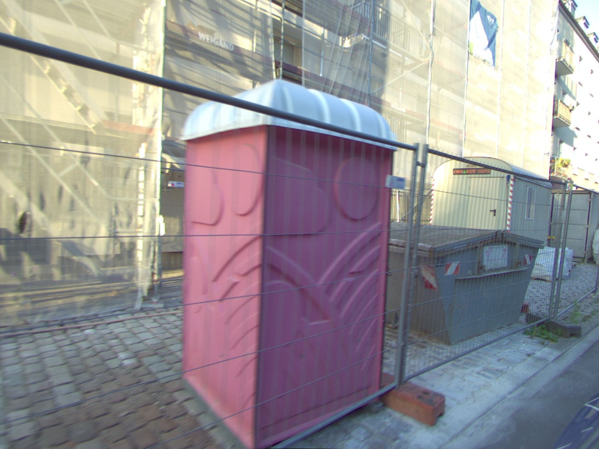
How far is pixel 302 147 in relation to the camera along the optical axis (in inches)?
93.0

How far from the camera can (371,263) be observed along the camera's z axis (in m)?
4.86

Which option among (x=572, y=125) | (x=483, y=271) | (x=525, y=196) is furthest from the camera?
(x=572, y=125)

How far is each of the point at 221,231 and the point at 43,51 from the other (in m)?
0.89

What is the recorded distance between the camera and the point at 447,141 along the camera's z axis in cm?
1580

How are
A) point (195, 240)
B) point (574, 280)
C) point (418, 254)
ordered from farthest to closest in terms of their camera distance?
point (574, 280), point (418, 254), point (195, 240)

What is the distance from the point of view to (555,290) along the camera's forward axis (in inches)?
300

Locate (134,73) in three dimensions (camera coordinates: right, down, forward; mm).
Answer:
(-616, -543, 1378)

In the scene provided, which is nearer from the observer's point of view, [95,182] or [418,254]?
[418,254]

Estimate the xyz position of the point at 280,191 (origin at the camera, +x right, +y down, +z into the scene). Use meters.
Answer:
(-0.11, -0.19, 2.17)

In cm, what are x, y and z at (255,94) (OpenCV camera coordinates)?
(-19, -53, 158)

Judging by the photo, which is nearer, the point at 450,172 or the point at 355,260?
the point at 355,260

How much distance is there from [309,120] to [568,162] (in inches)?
1146

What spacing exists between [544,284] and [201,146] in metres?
8.39

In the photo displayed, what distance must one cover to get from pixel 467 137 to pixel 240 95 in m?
14.9

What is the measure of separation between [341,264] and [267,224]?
334cm

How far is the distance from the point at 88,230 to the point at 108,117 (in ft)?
10.0

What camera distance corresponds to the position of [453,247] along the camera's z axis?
4.00 metres

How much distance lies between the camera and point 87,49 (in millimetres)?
1204

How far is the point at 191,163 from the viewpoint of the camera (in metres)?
2.93

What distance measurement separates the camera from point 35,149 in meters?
4.44

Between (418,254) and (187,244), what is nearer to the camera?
(187,244)

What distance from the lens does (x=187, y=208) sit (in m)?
2.94
